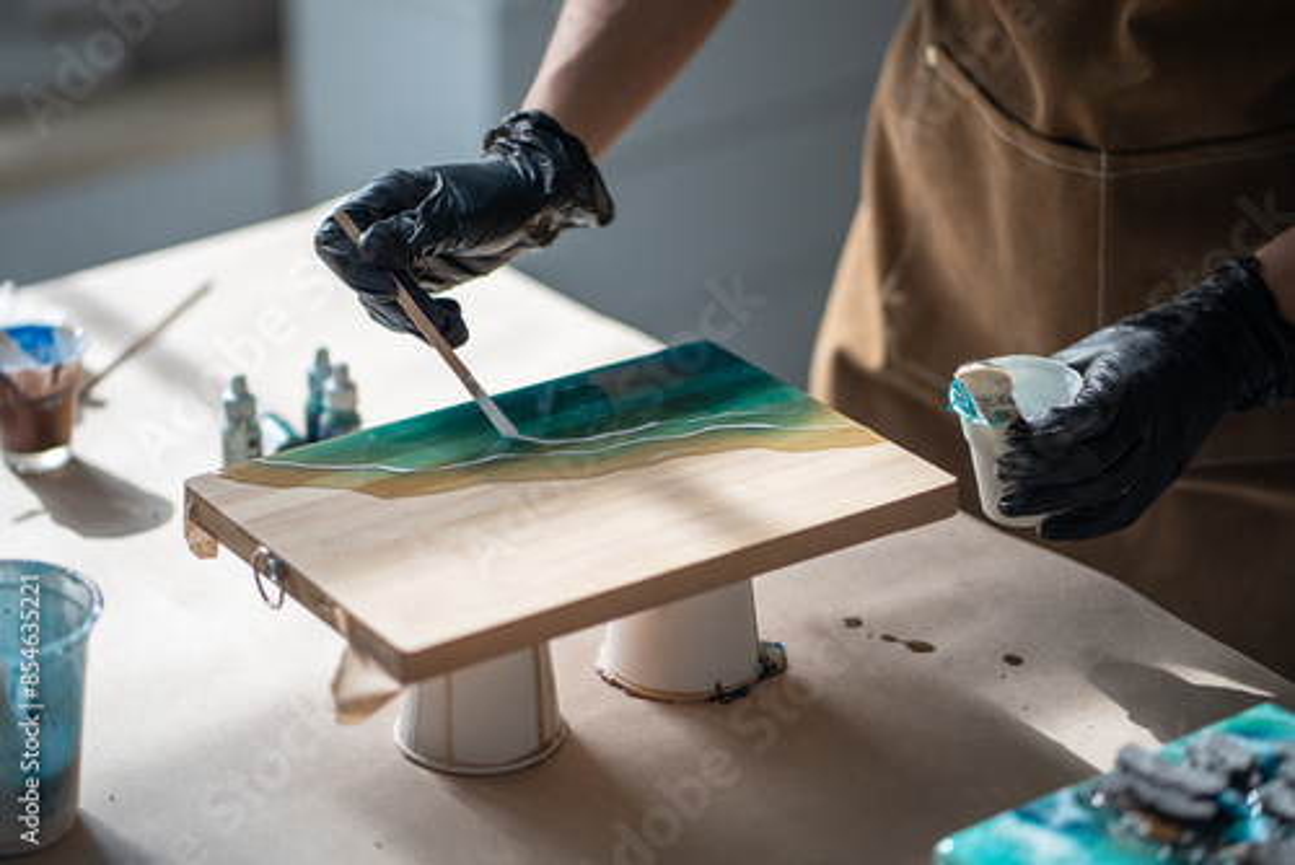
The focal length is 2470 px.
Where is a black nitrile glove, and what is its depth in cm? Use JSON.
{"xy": [464, 218], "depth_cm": 144.8}
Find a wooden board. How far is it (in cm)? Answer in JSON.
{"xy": [560, 508], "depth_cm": 130.5}
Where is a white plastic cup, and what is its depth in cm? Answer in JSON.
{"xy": [1032, 402], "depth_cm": 133.6}
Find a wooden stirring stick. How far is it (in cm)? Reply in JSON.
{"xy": [436, 340], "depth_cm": 140.6}
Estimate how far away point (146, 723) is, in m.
1.341
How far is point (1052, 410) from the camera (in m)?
1.298
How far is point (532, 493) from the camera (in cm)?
132.3
